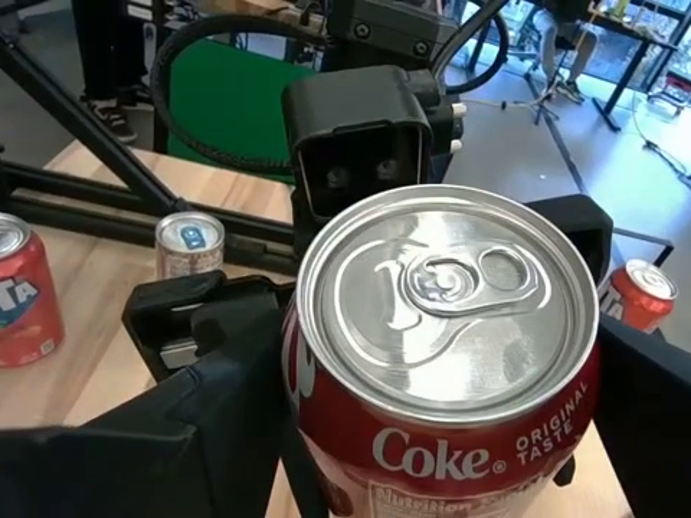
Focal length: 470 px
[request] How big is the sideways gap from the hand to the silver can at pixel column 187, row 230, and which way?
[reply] Left by 18.7 centimetres
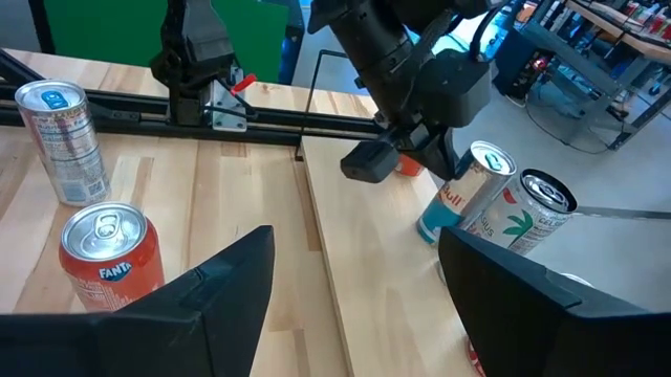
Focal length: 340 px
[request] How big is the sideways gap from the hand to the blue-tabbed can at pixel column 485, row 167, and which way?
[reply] Right by 14.5 centimetres
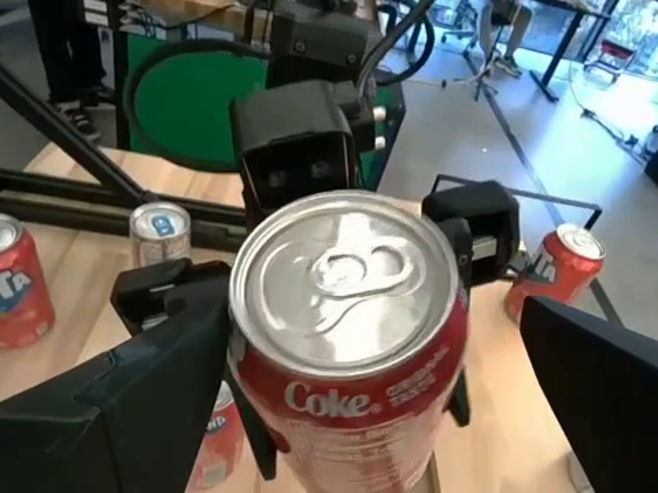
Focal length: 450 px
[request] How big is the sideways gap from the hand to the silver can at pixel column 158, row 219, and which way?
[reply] Left by 18.2 centimetres
